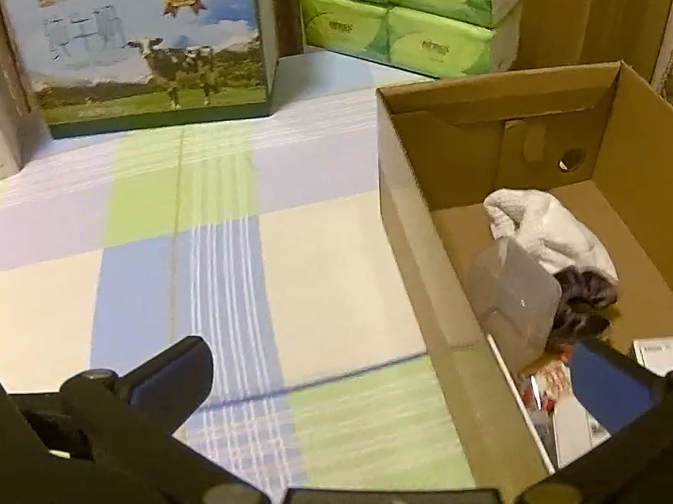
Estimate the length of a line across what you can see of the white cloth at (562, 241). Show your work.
Physical size ≈ 11.7 cm
Endpoints: (488, 195), (617, 275)
Apparent size = √((617 − 488)² + (275 − 195)²) = 152 px
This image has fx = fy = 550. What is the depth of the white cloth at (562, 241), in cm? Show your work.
Depth = focal length × physical size ÷ apparent size = 550 × 11.7 ÷ 152 = 42.3 cm
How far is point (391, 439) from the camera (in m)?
0.33
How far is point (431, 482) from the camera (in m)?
0.31
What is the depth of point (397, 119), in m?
0.40
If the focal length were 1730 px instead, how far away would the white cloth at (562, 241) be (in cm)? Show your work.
Depth = focal length × physical size ÷ apparent size = 1730 × 11.7 ÷ 152 = 133.2 cm
